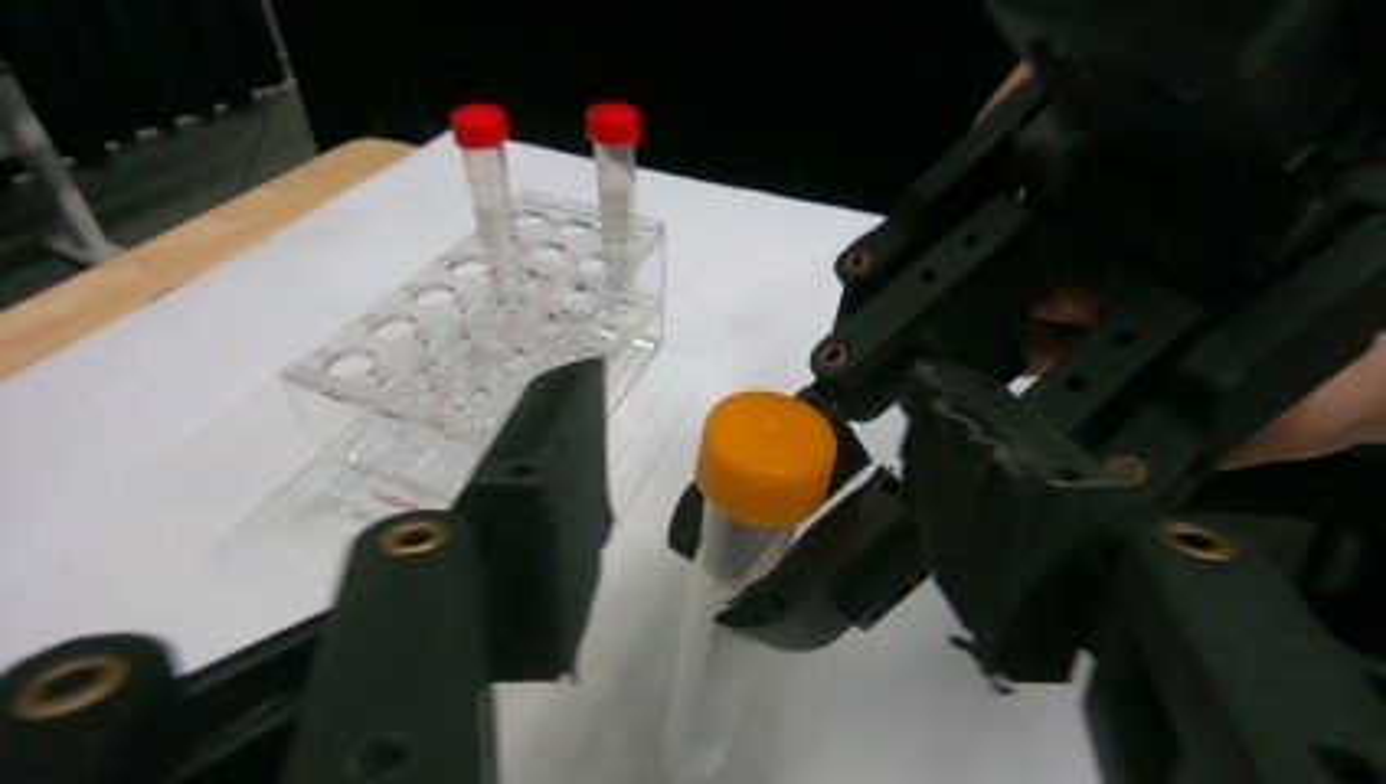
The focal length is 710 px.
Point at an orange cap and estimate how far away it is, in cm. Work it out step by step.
Location: (766, 452)
Endpoints: (700, 446), (832, 470)
Apparent span = sqrt((832 - 700)**2 + (470 - 446)**2) = 134 px
Real span ~ 2.0 cm
Depth = focal length * real span / apparent span = 710 * 2.0 / 134 = 10.6 cm
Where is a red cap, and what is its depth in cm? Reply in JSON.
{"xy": [612, 119], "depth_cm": 28.4}
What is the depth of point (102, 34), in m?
1.769
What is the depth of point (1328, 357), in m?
0.104
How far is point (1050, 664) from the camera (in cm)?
7.6
